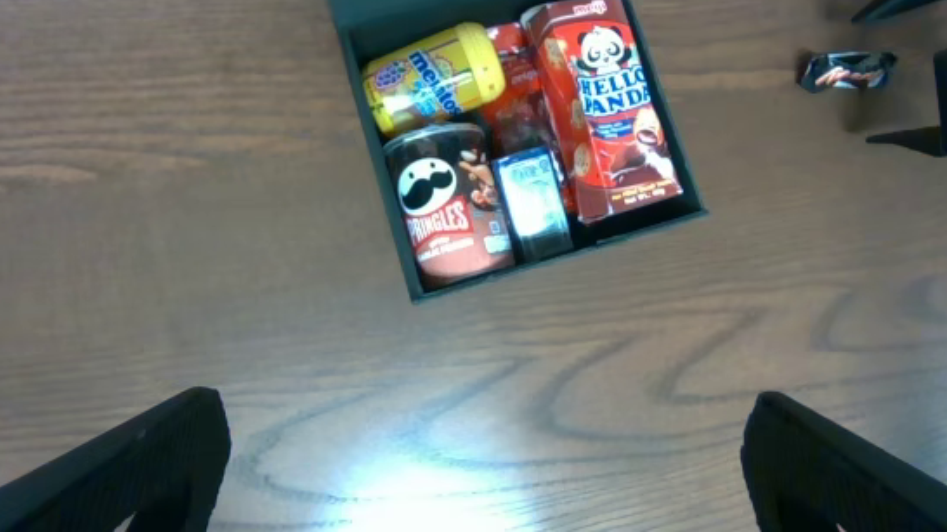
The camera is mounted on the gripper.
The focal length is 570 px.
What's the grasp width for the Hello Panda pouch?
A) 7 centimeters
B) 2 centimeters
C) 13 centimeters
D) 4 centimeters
A

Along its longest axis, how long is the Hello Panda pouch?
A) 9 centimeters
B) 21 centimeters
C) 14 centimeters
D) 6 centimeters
C

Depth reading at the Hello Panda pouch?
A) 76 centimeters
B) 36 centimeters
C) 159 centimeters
B

